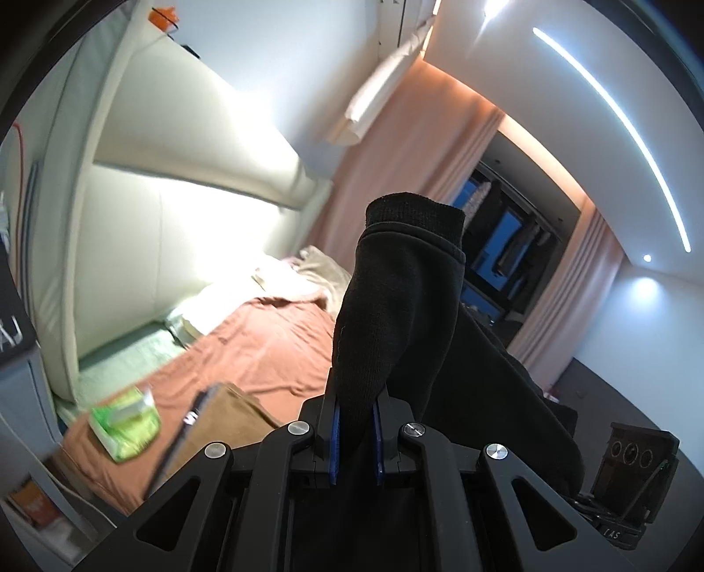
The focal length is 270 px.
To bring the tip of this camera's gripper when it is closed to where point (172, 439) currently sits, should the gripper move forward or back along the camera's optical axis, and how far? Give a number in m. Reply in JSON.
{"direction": "forward", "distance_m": 0.236}

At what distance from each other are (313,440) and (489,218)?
7.663ft

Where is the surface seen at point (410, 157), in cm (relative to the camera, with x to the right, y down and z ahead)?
(37.8, -96.0, 155.2)

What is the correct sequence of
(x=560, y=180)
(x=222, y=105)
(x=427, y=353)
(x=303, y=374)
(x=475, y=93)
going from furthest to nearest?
(x=560, y=180)
(x=475, y=93)
(x=303, y=374)
(x=222, y=105)
(x=427, y=353)

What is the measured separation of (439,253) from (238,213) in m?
0.851

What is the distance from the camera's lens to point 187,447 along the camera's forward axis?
1.110ft

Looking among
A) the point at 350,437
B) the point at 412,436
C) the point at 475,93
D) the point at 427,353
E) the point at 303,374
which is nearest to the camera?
the point at 412,436

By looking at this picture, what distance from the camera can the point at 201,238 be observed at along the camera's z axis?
0.615 metres

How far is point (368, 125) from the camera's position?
123.4 cm

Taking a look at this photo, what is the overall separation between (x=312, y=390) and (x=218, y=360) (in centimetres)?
29.7

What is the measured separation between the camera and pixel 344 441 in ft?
0.313

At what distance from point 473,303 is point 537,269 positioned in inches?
31.73

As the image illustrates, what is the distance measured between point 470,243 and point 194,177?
202.0cm

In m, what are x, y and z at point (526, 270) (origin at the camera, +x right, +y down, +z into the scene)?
(1.694, -0.337, 2.224)

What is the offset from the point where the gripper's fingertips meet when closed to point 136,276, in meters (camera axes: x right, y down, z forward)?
(-0.419, -0.090, 0.271)

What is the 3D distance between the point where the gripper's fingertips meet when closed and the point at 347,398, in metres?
0.035

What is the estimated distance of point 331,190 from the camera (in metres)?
1.648

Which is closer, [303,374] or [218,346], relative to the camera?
[218,346]

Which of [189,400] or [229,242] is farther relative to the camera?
[229,242]

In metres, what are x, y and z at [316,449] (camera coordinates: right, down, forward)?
(-0.011, 0.043, 0.072)

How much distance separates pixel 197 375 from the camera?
540mm

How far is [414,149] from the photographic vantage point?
1532 mm

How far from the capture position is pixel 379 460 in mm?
68

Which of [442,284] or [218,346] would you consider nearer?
[442,284]

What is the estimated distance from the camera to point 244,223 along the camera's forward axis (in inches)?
34.04

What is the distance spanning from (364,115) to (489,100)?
1096 millimetres

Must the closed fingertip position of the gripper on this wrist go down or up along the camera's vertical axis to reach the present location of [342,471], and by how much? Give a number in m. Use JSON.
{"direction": "down", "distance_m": 0.034}
